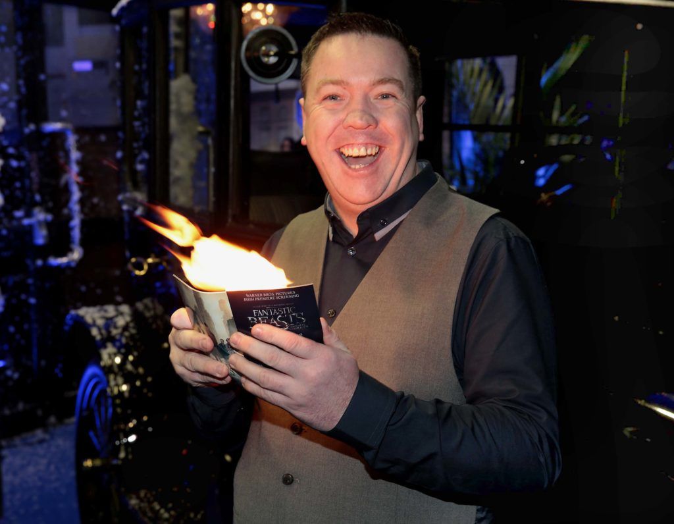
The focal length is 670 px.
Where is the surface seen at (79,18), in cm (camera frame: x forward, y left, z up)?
(594, 227, 215)

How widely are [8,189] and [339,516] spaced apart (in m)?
4.54

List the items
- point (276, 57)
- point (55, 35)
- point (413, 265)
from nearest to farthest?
point (413, 265) → point (276, 57) → point (55, 35)

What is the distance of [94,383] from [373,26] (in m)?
2.54

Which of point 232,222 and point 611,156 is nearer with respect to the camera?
point 611,156

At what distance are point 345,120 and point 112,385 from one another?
207 centimetres

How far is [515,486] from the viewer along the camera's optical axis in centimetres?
129

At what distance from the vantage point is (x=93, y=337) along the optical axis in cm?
338

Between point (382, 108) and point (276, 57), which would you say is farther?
point (276, 57)

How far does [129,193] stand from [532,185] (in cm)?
257

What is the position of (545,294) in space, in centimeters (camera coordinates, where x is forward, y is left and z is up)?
(145, -45, -7)

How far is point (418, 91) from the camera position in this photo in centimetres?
173

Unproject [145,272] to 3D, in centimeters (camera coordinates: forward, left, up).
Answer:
(345, 98, -5)

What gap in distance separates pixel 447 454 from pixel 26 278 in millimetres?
4785

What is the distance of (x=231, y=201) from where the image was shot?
267 cm

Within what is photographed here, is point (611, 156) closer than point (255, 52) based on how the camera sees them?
Yes

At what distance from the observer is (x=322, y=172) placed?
1753mm

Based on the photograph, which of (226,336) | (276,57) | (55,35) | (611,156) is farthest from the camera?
(55,35)

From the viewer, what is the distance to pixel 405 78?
5.41 feet

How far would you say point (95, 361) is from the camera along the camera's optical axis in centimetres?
339

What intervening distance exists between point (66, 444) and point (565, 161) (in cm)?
423

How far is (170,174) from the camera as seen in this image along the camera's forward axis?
3.37 m

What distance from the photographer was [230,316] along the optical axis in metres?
1.22
